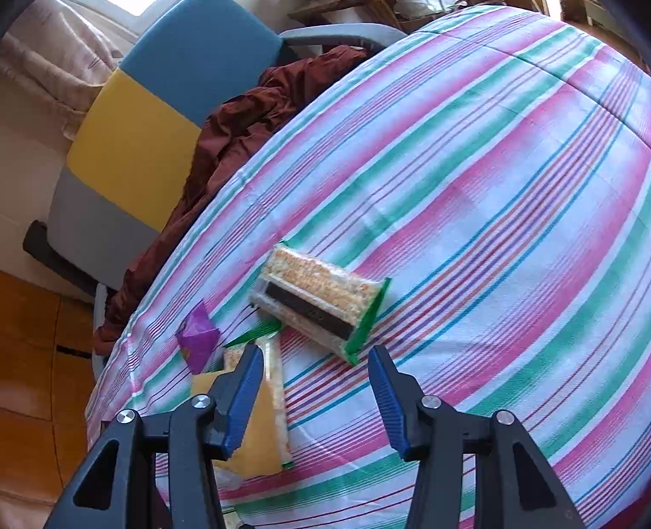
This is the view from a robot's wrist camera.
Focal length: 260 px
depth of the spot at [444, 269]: 14.7 centimeters.
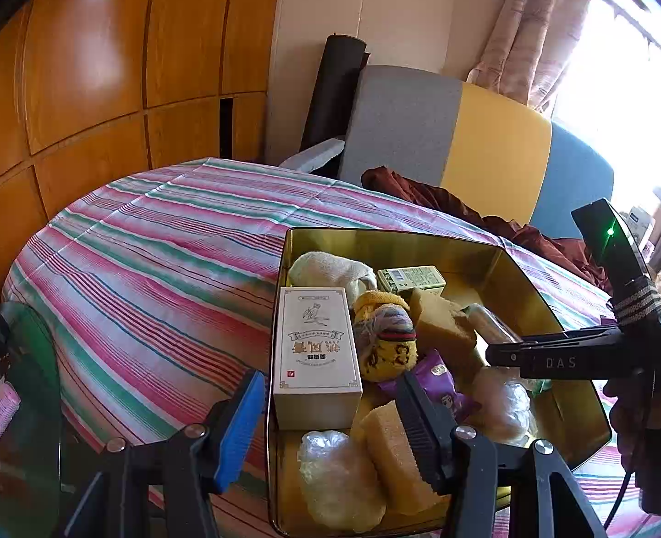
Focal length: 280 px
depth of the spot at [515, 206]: 85.7 centimeters.
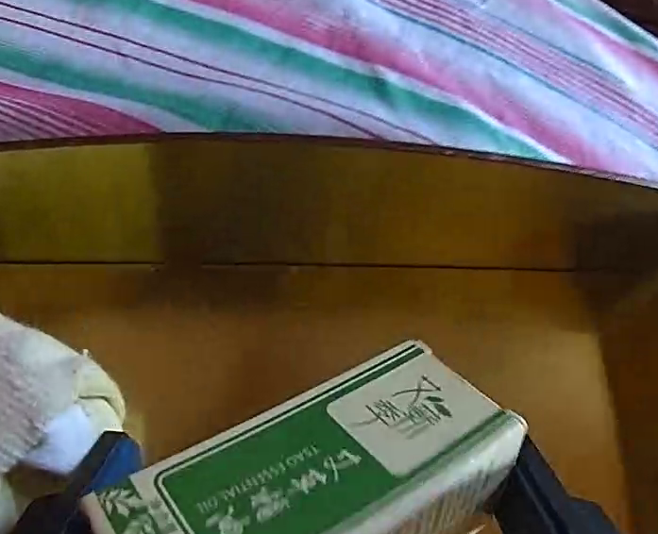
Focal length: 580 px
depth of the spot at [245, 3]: 21.5 centimeters.
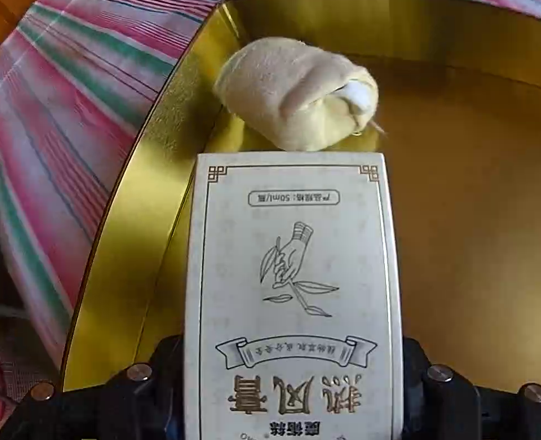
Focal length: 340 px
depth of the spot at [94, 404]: 6.8 centimeters.
